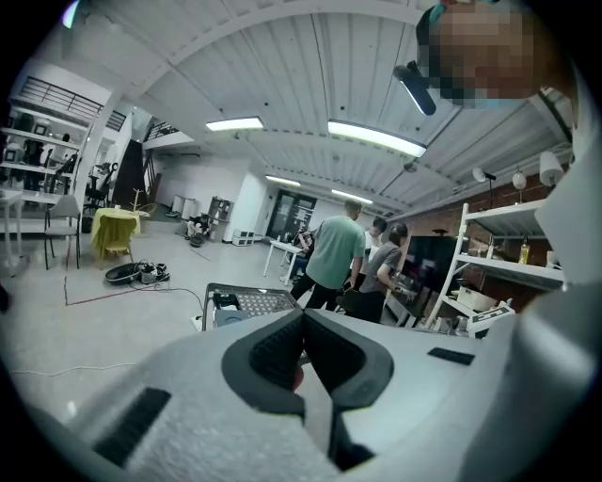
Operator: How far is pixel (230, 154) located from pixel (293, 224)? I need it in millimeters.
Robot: About 3249 mm.
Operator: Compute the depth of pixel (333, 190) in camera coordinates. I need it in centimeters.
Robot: About 393.5 cm.
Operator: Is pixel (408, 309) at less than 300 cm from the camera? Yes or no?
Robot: Yes.
